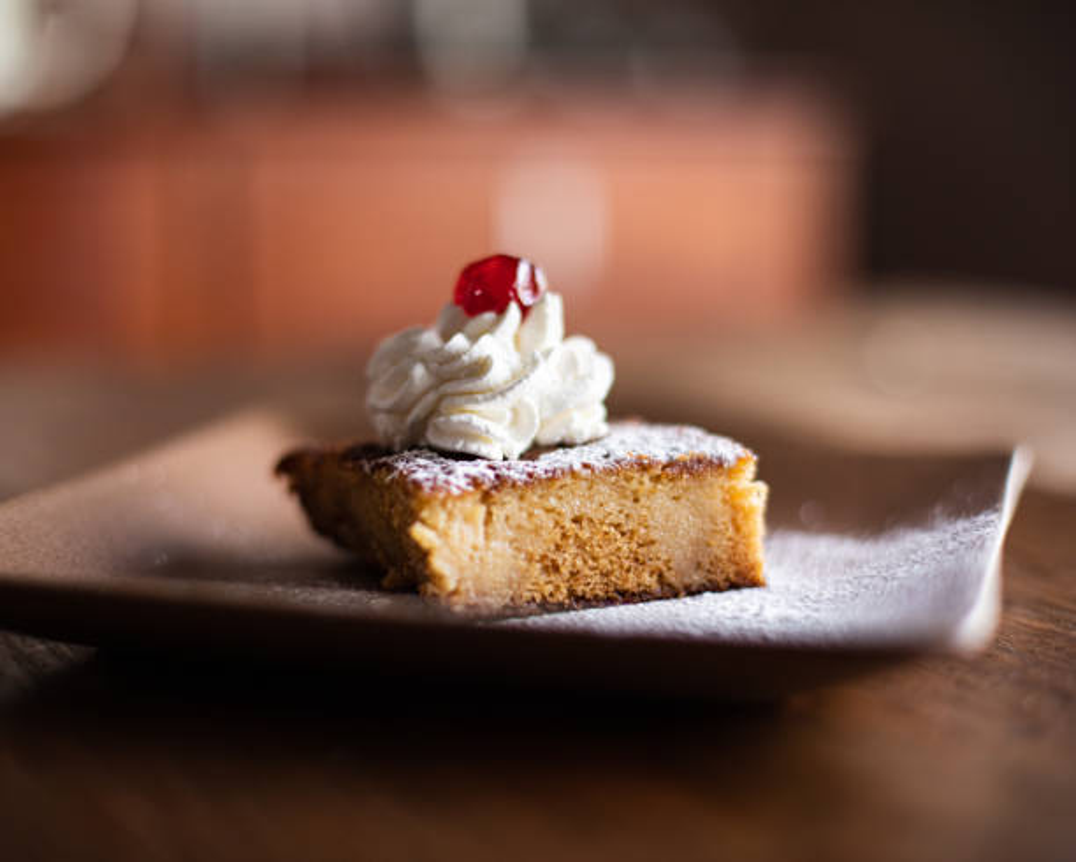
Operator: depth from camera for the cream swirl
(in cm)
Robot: About 37.1 cm.
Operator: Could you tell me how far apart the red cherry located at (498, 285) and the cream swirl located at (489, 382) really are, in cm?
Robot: About 2.5 cm.
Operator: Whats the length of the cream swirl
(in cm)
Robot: About 5.0 cm.
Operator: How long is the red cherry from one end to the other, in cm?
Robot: About 1.9 cm.
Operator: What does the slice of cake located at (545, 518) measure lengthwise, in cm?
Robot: About 8.8 cm.
